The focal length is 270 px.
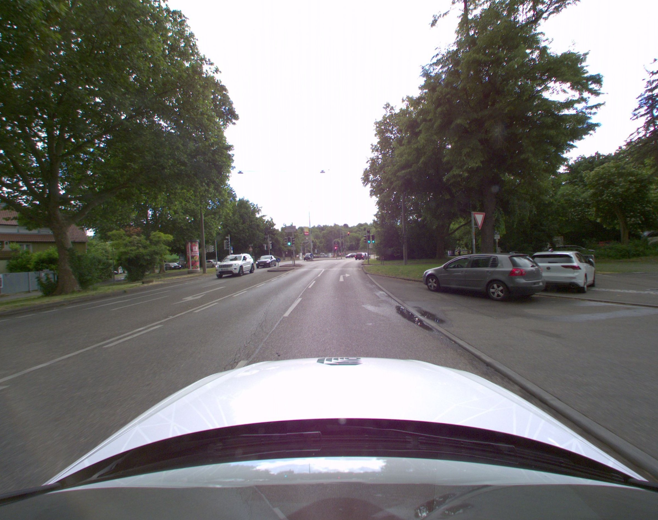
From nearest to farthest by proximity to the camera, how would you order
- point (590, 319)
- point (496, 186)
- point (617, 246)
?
point (590, 319) → point (496, 186) → point (617, 246)

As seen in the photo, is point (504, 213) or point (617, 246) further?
point (617, 246)

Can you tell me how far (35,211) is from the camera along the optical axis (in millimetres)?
19274

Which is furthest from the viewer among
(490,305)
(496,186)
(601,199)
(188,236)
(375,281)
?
(188,236)

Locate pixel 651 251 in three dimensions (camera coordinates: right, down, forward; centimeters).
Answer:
(2430, -60, 1960)

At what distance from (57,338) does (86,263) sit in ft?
45.2

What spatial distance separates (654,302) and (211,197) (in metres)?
25.6

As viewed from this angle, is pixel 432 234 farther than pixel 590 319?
Yes

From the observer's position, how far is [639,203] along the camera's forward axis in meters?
21.5

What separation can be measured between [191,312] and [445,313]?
6.99 m

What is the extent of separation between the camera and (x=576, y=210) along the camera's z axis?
23073 mm

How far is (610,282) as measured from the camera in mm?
10935

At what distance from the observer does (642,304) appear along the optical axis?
690 cm

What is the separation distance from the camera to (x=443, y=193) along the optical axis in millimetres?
19750

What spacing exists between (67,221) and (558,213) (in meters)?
38.4

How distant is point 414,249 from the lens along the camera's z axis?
3597 cm

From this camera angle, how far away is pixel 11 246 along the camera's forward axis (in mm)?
36271

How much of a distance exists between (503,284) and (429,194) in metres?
12.8

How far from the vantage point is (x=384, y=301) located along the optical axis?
893cm

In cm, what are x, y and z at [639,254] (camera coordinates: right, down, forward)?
(2380, -41, 1995)

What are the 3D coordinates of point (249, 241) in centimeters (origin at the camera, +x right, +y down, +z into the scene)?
(-1780, -417, 6056)

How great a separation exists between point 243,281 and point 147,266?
54.8ft

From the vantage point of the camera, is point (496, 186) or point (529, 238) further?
point (529, 238)
